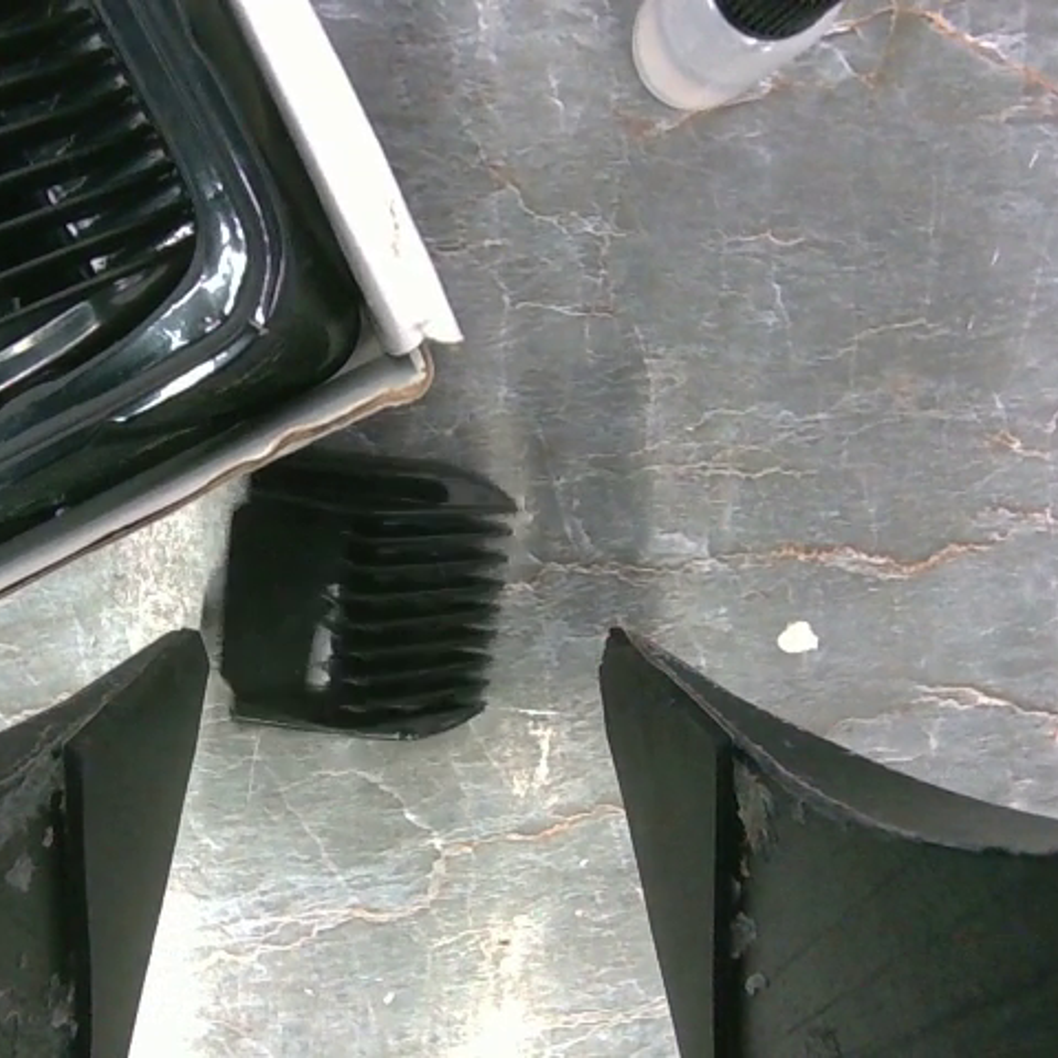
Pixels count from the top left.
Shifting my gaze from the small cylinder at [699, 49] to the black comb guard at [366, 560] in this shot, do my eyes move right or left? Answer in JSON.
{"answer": "left"}
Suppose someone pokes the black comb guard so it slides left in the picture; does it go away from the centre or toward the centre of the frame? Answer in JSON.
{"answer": "away from the centre"}
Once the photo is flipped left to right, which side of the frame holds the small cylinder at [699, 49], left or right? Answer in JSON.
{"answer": "left"}
